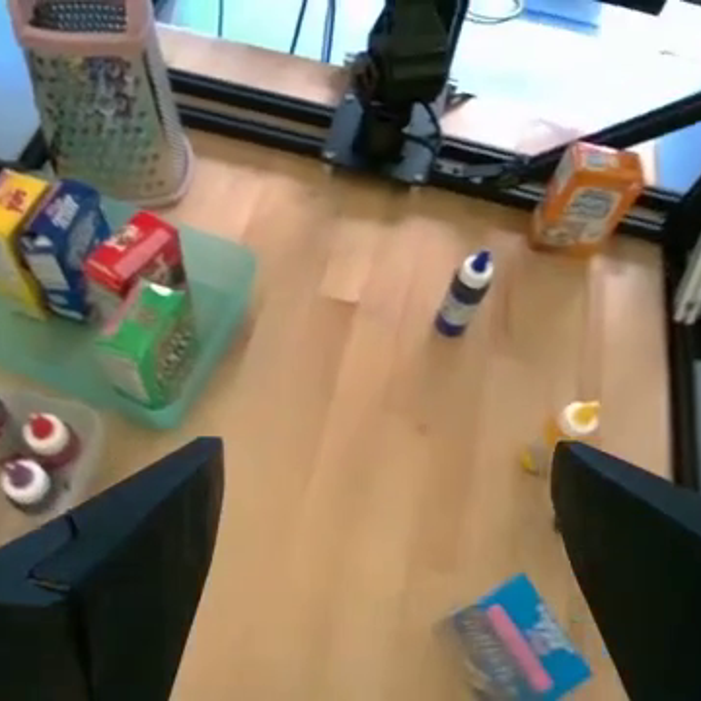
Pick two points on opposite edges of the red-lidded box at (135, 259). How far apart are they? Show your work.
Real size ≈ 7.9 cm
Edge pixels: (88, 278), (179, 243)
Size in pixels = sqrt((179 - 88)^2 + (278 - 243)^2) = 97 px
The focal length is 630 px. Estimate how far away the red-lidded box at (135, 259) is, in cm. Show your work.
Depth = focal length * real size / size in pixels = 630 * 7.9 / 97 = 51.3 cm
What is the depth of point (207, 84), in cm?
77.4
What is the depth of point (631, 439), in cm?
61.1
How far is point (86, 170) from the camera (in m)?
0.657
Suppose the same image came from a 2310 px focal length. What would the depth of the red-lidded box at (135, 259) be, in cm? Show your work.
Depth = focal length * real size / size in pixels = 2310 * 7.9 / 97 = 188.1 cm
